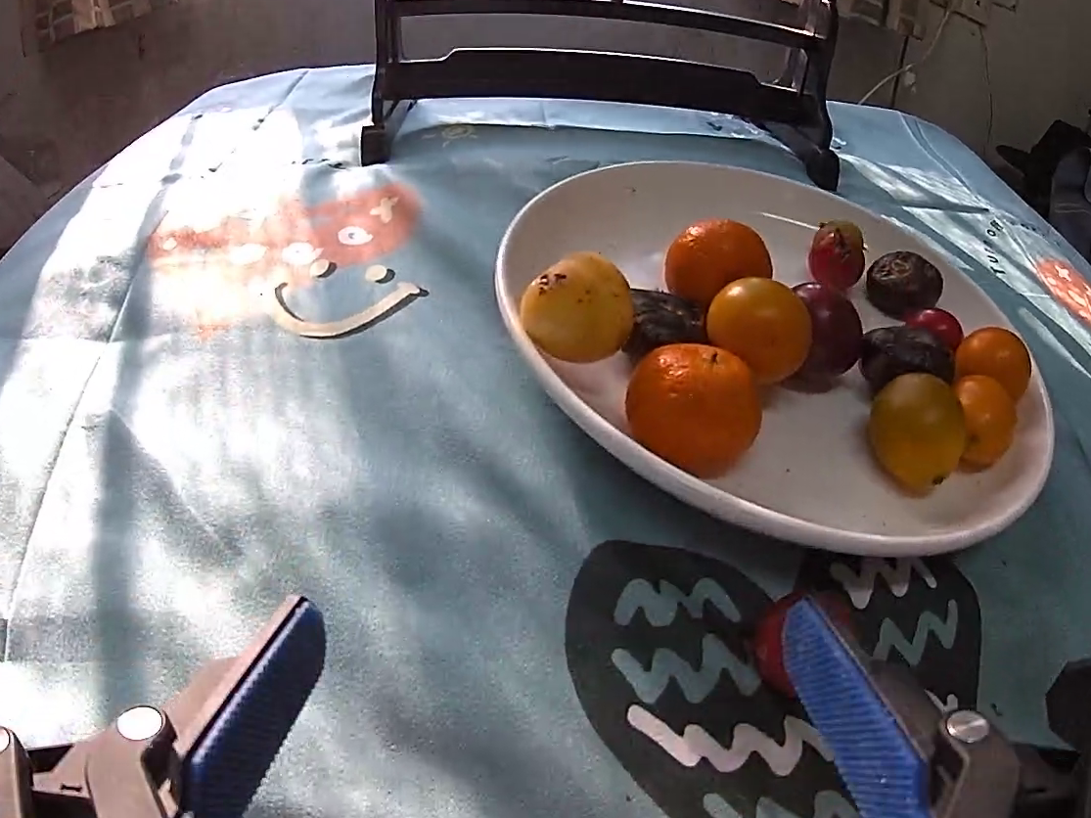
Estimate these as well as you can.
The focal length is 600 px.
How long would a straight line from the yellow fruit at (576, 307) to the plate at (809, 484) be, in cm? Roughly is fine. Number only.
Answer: 10
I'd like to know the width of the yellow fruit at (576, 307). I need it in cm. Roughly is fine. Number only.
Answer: 4
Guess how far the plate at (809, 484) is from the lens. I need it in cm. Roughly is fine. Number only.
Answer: 20
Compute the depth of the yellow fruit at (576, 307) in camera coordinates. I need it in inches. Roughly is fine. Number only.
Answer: 7
